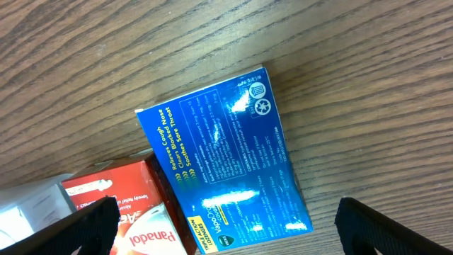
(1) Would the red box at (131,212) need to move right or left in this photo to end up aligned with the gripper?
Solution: right
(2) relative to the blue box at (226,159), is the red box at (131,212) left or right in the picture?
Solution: left
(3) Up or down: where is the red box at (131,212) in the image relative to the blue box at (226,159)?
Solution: down
